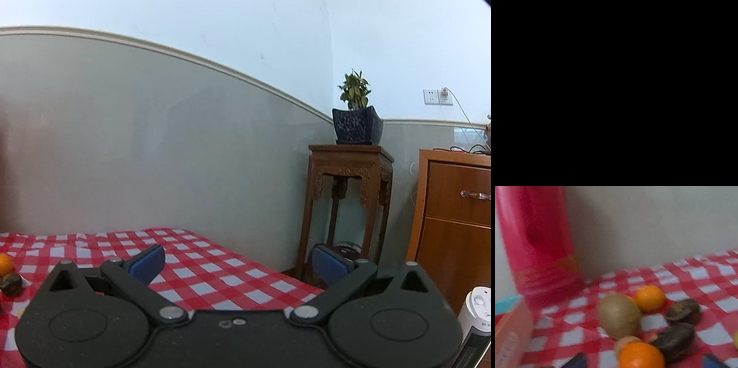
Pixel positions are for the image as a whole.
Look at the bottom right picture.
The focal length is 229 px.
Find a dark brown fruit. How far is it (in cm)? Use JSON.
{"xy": [674, 341], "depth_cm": 19.6}
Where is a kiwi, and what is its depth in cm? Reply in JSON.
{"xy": [618, 315], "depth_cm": 24.1}
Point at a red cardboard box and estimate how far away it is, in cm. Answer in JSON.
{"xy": [501, 335], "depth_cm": 21.2}
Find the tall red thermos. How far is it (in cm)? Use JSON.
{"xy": [535, 219], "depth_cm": 34.0}
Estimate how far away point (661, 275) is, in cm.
46.3
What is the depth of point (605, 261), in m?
0.543
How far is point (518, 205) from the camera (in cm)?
31.9
